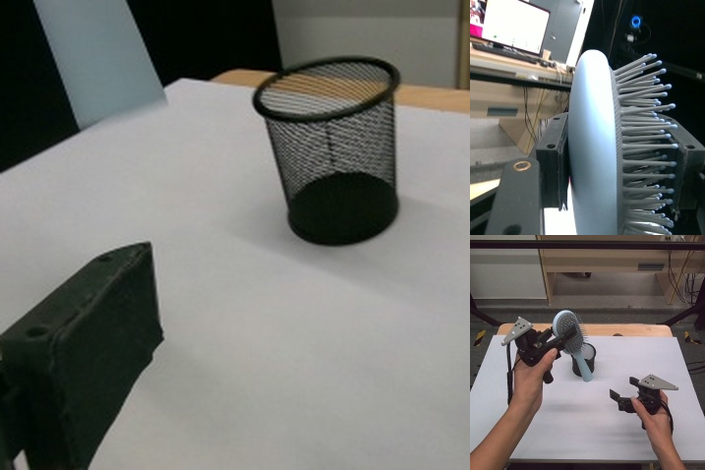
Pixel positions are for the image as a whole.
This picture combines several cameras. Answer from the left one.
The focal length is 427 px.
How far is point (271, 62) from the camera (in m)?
1.605
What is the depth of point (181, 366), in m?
0.237
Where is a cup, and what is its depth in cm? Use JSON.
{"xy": [329, 147], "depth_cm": 24.1}
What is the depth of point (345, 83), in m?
0.283
